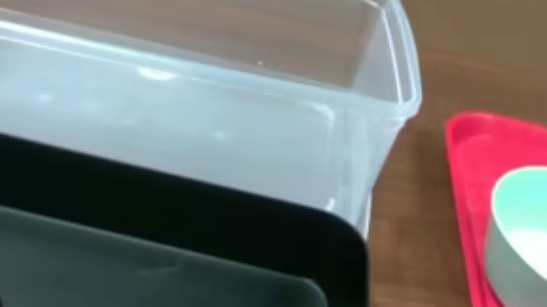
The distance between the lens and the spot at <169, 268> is 32cm.
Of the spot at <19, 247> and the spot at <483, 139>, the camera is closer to the spot at <19, 247>.
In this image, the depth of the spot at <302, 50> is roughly 46cm.
